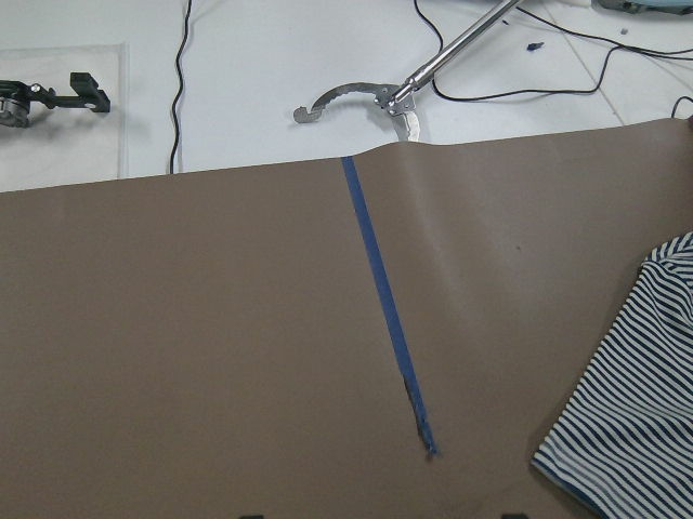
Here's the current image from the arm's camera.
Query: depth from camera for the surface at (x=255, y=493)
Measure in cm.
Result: Roughly 30.6 cm from the viewpoint.
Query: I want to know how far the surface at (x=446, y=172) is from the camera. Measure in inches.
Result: 17.7 in, roughly.
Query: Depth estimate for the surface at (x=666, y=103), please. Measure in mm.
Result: It's roughly 695 mm from the lens.
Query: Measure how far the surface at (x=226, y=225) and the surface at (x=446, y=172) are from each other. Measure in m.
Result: About 0.197 m.
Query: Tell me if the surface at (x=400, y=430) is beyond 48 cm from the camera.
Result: No.
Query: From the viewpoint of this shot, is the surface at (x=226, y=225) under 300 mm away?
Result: No.
